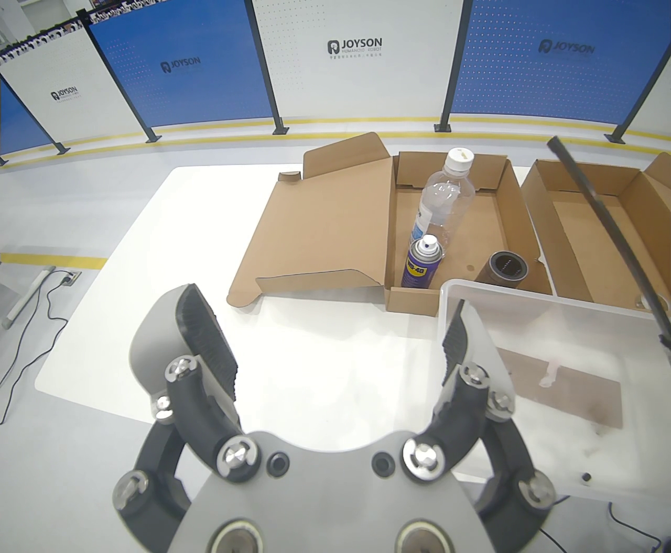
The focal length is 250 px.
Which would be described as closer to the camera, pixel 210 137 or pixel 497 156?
pixel 497 156

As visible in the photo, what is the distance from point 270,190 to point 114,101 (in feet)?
10.300

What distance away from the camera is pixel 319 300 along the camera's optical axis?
0.417 meters

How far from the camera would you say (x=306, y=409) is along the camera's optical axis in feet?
1.090

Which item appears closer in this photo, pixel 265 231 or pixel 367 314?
pixel 367 314

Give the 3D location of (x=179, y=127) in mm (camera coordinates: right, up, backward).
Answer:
(-1560, 1654, -2501)

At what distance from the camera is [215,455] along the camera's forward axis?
6.3 cm

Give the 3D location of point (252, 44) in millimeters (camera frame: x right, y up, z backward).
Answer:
(-591, 1871, -1822)

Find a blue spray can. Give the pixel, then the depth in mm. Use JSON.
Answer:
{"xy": [423, 261], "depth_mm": 320}

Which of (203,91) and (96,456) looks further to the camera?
(203,91)

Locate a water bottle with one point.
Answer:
(443, 198)

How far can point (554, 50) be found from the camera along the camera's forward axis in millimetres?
1516

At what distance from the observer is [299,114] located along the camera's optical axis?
2249mm

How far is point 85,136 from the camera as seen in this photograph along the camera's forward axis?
8.892ft

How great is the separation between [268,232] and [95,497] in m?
1.131

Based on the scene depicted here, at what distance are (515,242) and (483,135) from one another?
213.8 cm

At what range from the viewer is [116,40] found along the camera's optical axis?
1.845 meters

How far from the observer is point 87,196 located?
217.8 cm

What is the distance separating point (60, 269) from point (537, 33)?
3725 mm

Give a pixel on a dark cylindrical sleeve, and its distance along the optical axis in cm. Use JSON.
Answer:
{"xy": [506, 268], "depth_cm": 34.7}
